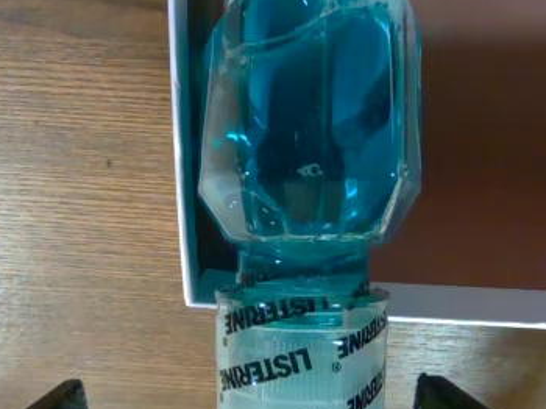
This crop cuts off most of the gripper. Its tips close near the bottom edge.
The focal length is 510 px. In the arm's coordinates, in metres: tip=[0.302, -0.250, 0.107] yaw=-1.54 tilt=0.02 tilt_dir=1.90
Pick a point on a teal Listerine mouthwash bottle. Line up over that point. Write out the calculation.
Teal Listerine mouthwash bottle: at (311, 138)
Where the gripper would land: (253, 405)
Error right in the picture ≈ 0.009 m
Error up in the picture ≈ 0.050 m
Picture right, in the arm's axes = (cos(yaw), sin(yaw)) = (cos(-1.54), sin(-1.54)) = (0.031, -1.000)
Picture up, in the arm's axes = (-sin(yaw), cos(yaw)) = (1.000, 0.031)
Move = error right × picture right + error up × picture up = 0.009 × (0.031, -1.000) + 0.050 × (1.000, 0.031) = (0.050, -0.007) m
Goal = tip + move = (0.302, -0.250) + (0.050, -0.007) = (0.352, -0.257) m
Length of the move = √(0.050² + (-0.007)²) = 0.050 m
Lined up before the move (within 0.02 m)? 0.050 ≥ 0.02, so no
